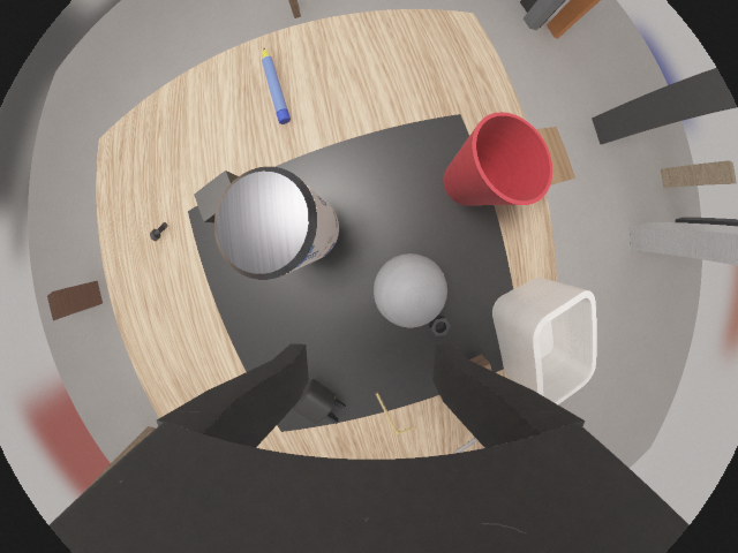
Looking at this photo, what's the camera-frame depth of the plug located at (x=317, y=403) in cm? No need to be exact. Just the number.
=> 24
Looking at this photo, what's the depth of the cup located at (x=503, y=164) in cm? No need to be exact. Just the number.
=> 20
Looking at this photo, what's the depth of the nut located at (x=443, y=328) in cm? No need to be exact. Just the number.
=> 26
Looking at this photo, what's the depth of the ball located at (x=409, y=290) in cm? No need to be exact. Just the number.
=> 19
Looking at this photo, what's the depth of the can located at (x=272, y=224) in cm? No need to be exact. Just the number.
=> 13
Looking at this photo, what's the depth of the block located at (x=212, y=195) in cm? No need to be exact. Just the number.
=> 21
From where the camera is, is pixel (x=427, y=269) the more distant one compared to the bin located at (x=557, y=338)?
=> no
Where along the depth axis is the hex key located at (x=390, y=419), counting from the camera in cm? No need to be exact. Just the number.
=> 28
